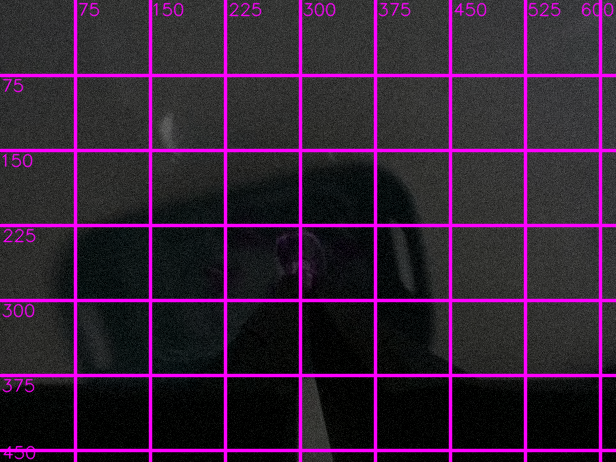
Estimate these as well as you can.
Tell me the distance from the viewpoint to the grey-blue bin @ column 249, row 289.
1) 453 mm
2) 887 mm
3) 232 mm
3) 232 mm
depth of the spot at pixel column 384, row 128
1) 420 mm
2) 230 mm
2) 230 mm
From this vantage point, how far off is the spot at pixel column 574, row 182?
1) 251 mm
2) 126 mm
1) 251 mm
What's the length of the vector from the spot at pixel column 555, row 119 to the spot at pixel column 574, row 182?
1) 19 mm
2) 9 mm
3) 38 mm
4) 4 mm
3) 38 mm
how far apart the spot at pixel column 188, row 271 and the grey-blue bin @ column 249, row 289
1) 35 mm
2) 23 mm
1) 35 mm
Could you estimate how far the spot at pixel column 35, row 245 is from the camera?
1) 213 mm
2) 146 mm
1) 213 mm
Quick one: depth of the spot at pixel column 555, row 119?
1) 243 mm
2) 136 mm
1) 243 mm
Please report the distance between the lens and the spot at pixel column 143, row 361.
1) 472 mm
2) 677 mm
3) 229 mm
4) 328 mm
3) 229 mm
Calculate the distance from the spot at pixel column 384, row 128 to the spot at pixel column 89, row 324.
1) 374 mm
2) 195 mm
2) 195 mm
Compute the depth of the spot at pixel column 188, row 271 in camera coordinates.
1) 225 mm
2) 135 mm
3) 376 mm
1) 225 mm
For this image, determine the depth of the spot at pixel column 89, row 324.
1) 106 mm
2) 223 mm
2) 223 mm
